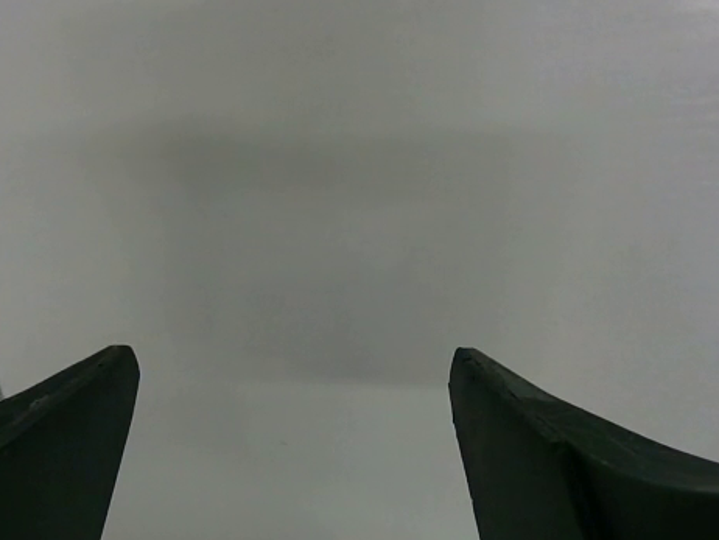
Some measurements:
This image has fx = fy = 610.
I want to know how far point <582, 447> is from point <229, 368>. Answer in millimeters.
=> approx. 211 mm
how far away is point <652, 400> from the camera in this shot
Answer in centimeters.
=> approx. 22.2 cm
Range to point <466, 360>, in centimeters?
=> approx. 13.8 cm
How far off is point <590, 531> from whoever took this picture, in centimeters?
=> approx. 7.6 cm
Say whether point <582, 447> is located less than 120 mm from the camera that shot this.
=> yep
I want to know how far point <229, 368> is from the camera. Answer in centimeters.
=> approx. 27.4 cm
